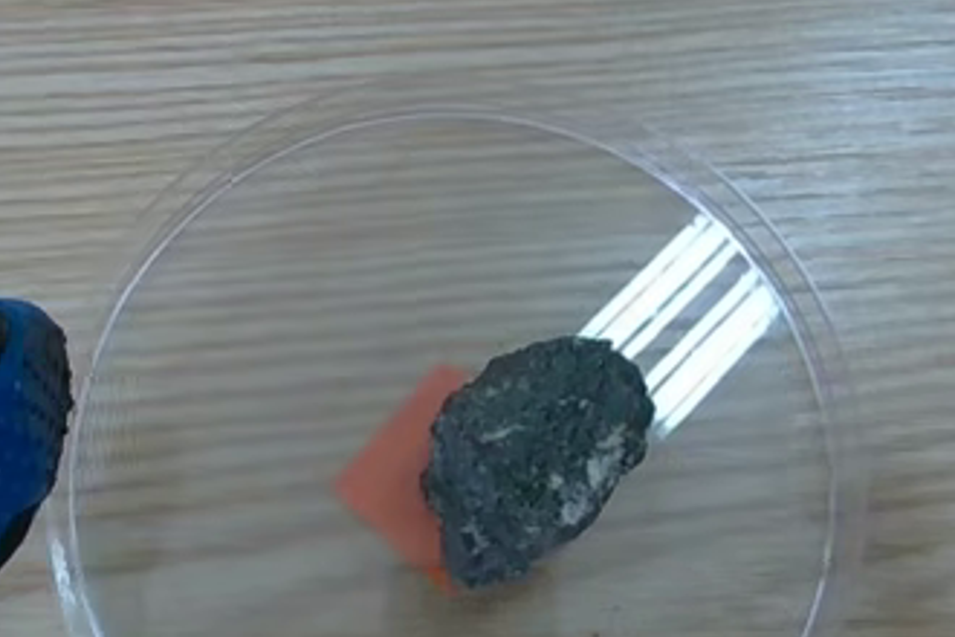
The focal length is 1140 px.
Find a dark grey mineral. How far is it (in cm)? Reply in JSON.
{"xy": [536, 444], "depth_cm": 12.7}
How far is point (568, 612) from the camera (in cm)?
13.6
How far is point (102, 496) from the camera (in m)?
0.14
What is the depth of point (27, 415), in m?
0.10
